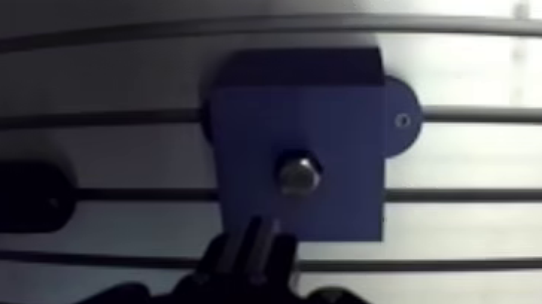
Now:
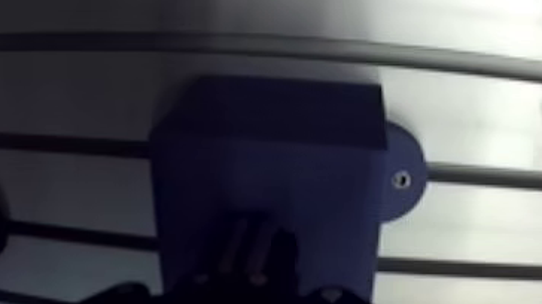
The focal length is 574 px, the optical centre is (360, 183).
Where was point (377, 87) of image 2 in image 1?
[376, 49]
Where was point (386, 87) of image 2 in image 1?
[383, 48]
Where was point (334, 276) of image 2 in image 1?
[353, 189]
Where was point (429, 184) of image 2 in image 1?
[425, 123]
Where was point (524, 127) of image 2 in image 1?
[499, 72]
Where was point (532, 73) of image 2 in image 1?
[501, 29]
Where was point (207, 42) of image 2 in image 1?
[239, 25]
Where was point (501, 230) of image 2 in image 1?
[488, 159]
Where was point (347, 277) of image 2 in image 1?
[363, 189]
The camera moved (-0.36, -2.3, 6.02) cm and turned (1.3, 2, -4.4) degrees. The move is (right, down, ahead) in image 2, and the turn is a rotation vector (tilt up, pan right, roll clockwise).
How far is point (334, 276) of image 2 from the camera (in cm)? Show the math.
Same point in image 1: (353, 189)
Lens distortion: small
Corrected for the turn = (353, 189) rotated by (-1.3, -2, 4.4) degrees = (332, 201)
Disparity in y = 201 - 276 = -75 px
Pixels from centre = 201 - 183 = 18 px
Depth = (focal length * move down - pixels from centre * move ahead) / disparity = (574 * (-2.3) - 18 * 6.02) / (-75) = (-1320.2 - 108.36) / (-75) = -1428.56 / (-75) = 19.0 cm
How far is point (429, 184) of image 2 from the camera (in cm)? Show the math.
Same point in image 1: (425, 123)
Lens distortion: small
Corrected for the turn = (425, 123) rotated by (-1.3, -2, 4.4) degrees = (409, 141)
Disparity in y = 141 - 184 = -43 px
Pixels from centre = 141 - 183 = -42 px
Depth = (focal length * move down - pixels from centre * move ahead) / disparity = (574 * (-2.3) - (-42) * 6.02) / (-43) = (-1320.2 - (-252.84)) / (-43) = -1067.36 / (-43) = 24.8 cm
